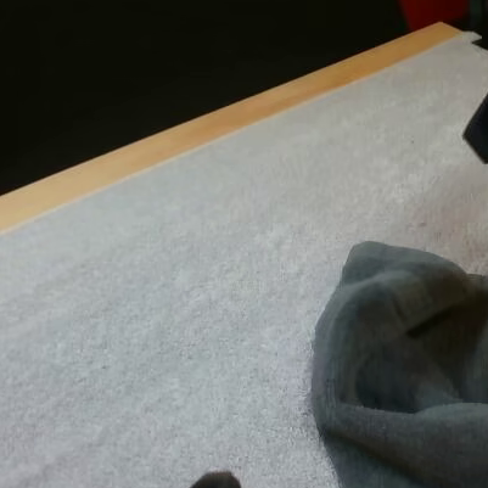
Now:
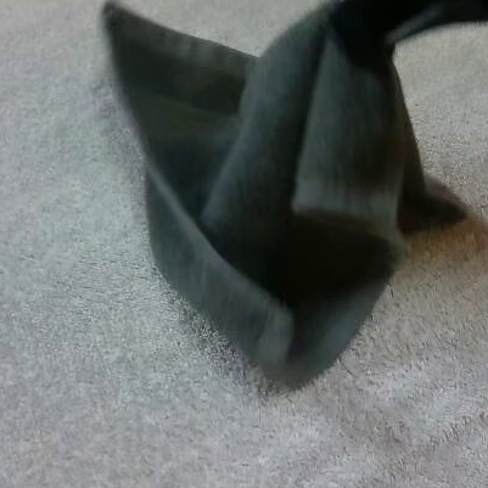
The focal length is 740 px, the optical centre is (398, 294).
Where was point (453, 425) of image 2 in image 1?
out of view
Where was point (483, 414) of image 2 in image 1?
out of view
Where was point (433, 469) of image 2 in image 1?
out of view
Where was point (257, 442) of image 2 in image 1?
out of view
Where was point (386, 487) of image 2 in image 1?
out of view
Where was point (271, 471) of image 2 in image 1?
out of view
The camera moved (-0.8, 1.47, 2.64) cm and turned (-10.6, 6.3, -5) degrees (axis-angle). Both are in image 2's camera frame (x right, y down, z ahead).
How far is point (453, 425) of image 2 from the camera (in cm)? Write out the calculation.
Match in image 1: out of view, so can't triangulate
Depth ≈ 31.5 cm
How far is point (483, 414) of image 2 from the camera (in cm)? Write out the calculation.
Match in image 1: out of view, so can't triangulate
Depth ≈ 31.9 cm
